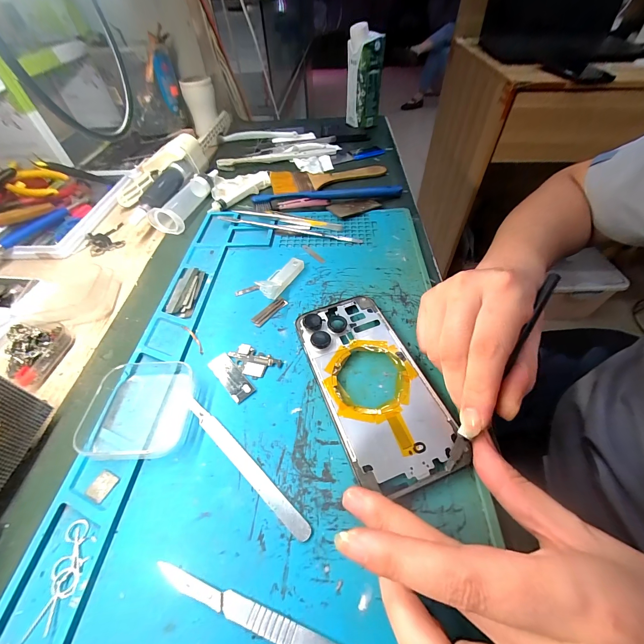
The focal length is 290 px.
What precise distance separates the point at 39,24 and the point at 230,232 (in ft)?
1.627

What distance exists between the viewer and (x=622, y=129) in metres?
0.658

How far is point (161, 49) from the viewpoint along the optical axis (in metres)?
0.470

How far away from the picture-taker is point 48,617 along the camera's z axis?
13.9 cm

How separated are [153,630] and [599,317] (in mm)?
1699

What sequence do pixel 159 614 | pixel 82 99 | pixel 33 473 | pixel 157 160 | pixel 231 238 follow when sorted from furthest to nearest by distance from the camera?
pixel 82 99 > pixel 157 160 > pixel 231 238 > pixel 33 473 > pixel 159 614

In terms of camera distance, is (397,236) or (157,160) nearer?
(397,236)

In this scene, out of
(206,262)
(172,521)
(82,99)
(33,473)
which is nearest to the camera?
(172,521)

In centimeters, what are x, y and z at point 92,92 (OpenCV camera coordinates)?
(-41.0, -41.0, 52.3)

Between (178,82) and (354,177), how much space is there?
1.203 ft

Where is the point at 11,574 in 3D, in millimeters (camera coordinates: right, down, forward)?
(-161, 130, 152)

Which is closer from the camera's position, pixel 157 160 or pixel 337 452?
pixel 337 452

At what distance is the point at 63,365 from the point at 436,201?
1.282m

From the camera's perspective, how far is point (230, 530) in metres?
0.160

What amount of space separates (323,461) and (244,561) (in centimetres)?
6.3

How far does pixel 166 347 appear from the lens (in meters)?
0.237

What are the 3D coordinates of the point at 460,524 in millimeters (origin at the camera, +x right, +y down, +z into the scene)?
(74, 108, 156)

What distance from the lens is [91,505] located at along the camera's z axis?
168 mm

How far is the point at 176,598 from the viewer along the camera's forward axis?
144 mm

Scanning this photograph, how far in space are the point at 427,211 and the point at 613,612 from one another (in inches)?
51.34

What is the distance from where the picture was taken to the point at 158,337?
0.801 ft

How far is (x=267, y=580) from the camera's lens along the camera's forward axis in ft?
0.479
